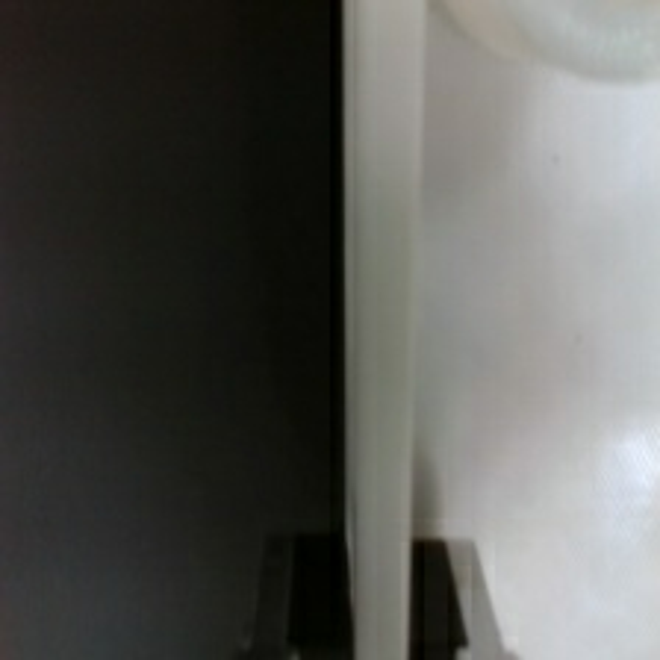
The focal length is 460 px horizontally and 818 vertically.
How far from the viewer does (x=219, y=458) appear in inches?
4.17

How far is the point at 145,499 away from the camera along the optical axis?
0.109 metres

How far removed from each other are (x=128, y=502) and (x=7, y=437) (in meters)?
0.028

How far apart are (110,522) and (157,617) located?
0.018 metres

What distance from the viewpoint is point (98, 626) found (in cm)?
11.6

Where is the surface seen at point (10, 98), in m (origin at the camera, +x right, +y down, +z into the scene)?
(-0.064, -0.025, 0.092)

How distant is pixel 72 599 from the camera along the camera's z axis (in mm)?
115

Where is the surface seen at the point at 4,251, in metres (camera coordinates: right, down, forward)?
(-0.069, -0.009, 0.098)

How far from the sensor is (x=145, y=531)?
0.362 ft

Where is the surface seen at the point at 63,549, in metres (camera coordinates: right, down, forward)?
(-0.065, 0.030, 0.112)

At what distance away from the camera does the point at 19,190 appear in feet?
0.313

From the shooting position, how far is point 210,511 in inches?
4.28

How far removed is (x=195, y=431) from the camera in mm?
105

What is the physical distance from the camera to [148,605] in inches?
4.50
